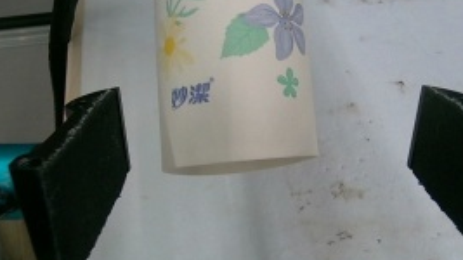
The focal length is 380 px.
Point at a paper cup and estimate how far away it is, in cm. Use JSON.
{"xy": [238, 117], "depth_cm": 9.7}
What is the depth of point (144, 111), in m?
0.30
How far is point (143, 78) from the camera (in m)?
0.32
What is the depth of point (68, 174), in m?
0.07
